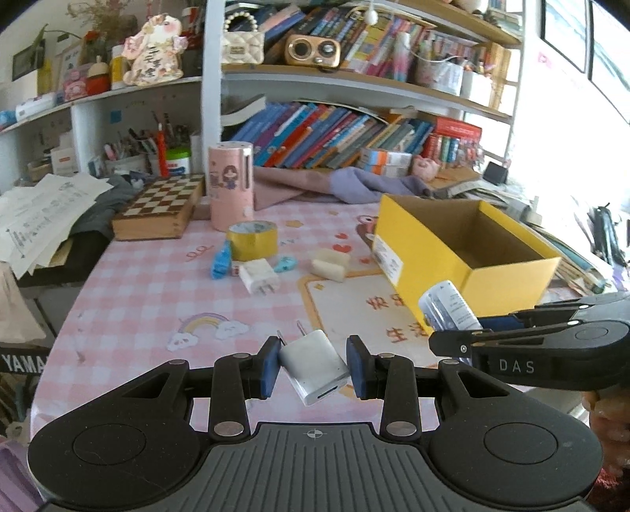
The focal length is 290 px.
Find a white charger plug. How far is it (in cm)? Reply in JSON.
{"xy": [314, 364], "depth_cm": 13.1}
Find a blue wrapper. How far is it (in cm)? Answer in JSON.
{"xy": [221, 264], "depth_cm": 42.2}
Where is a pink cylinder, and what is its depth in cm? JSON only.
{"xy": [230, 183], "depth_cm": 50.3}
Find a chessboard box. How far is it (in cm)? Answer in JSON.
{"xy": [162, 213], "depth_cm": 50.0}
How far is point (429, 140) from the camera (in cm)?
84.6
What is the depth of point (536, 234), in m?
0.604
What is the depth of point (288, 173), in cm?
68.3
